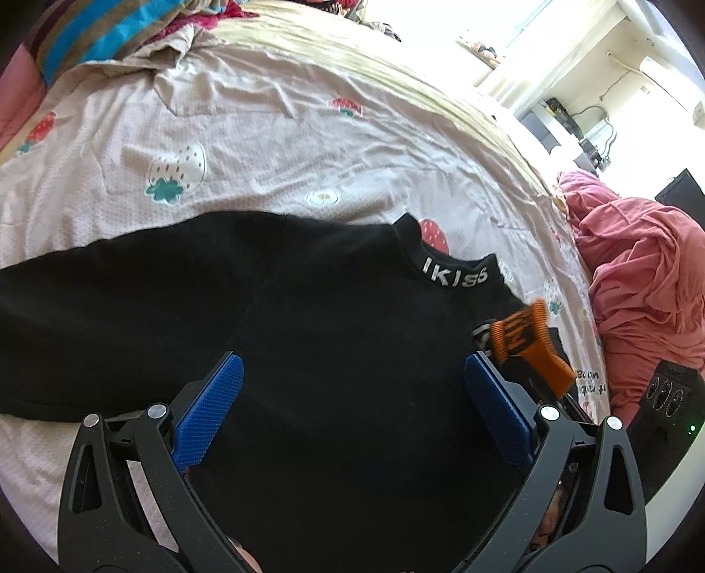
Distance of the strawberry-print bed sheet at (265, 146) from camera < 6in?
nope
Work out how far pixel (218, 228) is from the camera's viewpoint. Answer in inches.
7in
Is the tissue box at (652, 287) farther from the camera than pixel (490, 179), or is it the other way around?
No tissue box in view, so I can't say.
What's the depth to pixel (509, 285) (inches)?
14in
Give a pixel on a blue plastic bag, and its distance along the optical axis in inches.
I don't see a blue plastic bag.
